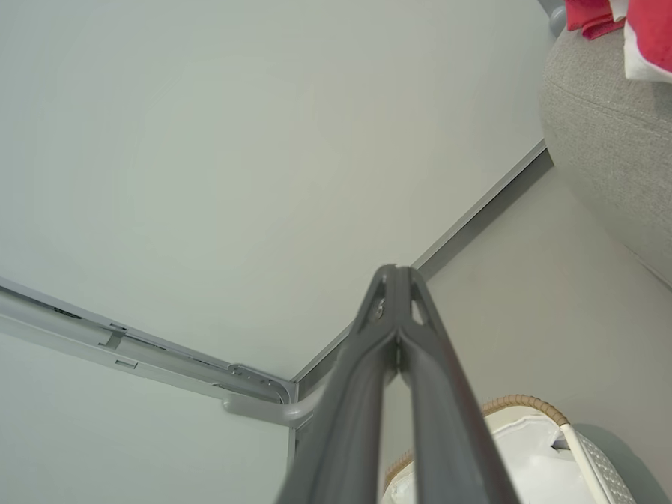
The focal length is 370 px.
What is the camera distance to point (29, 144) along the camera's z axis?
0.601m

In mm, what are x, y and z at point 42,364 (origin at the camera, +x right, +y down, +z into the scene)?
(-486, 187, 658)

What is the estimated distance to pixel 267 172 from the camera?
0.650 meters

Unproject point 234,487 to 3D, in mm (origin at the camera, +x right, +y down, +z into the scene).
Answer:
(-185, 434, 700)

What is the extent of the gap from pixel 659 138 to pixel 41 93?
2.416 ft

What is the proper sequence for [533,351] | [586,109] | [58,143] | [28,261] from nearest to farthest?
[586,109] < [533,351] < [58,143] < [28,261]

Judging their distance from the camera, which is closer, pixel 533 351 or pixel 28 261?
pixel 533 351

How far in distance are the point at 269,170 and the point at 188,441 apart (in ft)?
1.699

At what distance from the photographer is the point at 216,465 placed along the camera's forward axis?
708mm

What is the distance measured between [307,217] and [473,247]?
354mm

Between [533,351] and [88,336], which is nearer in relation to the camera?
[533,351]

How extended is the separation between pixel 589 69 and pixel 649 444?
0.406 metres

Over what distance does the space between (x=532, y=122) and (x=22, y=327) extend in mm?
957

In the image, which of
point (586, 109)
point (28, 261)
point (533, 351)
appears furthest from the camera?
point (28, 261)

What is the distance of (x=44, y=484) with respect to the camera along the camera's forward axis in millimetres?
550

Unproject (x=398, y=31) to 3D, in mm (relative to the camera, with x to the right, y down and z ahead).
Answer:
(93, -328, 526)

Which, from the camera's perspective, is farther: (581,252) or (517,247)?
(517,247)

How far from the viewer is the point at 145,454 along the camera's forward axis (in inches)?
25.76

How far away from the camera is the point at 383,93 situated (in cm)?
57.8

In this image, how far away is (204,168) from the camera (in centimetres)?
64.1

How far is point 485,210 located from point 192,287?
2.099 feet

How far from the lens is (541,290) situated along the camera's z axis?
568mm

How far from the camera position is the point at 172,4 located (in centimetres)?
50.6
